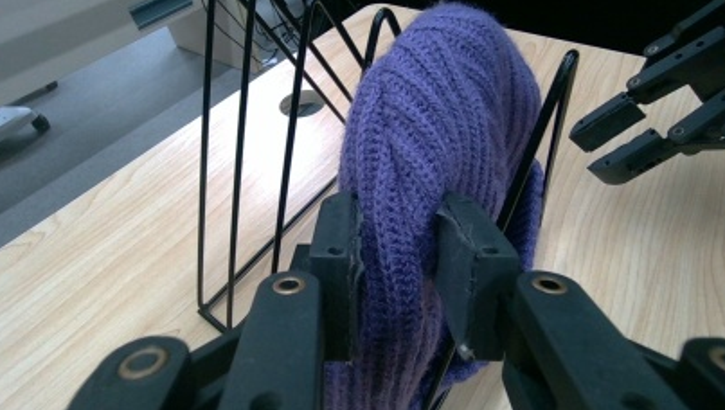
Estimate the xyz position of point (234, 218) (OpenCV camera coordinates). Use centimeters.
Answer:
(-6.9, 0.7, 20.9)

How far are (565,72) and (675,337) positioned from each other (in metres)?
0.21

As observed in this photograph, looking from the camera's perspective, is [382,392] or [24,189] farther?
[24,189]

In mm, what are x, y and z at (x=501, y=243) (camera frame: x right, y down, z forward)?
(28, 8, 79)

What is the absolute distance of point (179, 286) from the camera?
27.7cm

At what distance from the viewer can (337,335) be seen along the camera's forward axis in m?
0.08

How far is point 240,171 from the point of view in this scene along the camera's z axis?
20.0 cm

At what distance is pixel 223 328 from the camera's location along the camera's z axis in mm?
250

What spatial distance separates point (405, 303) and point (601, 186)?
279 millimetres

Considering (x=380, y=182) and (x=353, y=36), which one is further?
(x=353, y=36)

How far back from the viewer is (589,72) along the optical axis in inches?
16.01

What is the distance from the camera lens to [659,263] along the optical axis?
0.26 metres

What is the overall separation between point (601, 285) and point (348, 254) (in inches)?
9.47

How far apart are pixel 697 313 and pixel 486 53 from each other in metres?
0.23

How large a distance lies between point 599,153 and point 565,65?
264 mm

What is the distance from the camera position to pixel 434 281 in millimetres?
102

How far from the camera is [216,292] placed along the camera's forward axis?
0.27 m

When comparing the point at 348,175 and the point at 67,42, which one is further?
the point at 67,42

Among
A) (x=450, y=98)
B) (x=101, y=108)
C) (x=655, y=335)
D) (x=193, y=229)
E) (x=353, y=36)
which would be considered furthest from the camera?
(x=101, y=108)

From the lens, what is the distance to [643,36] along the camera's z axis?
1033 mm

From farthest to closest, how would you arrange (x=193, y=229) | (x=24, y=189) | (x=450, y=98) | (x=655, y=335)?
(x=24, y=189), (x=193, y=229), (x=655, y=335), (x=450, y=98)

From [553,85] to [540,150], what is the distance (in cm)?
25.0

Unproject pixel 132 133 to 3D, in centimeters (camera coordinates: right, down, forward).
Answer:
(-82.5, -25.5, 137.6)
